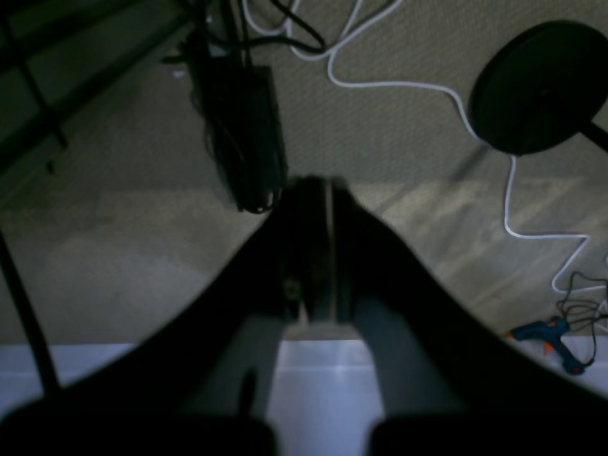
The estimated depth of the point at (x=439, y=203) from the camera is 713 mm.
The camera is separated from the point at (x=178, y=254) by 858 mm.
The point at (x=550, y=143) has a depth from the camera of 579 mm.
